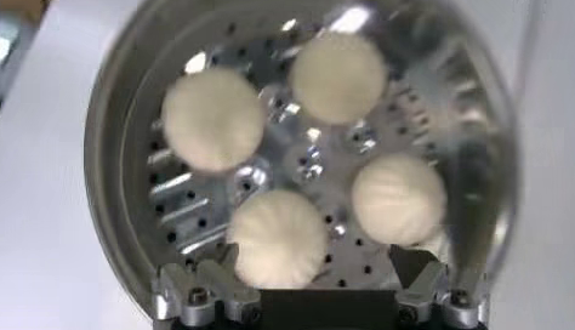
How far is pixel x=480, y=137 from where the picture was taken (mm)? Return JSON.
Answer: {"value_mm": 294}
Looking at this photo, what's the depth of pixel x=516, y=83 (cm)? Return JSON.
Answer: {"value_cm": 54.8}
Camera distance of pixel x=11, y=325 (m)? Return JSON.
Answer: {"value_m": 0.401}
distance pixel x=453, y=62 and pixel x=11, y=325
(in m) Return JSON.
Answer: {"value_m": 0.476}
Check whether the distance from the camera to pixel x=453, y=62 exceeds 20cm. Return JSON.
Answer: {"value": true}
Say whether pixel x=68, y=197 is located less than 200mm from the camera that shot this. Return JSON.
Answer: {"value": false}
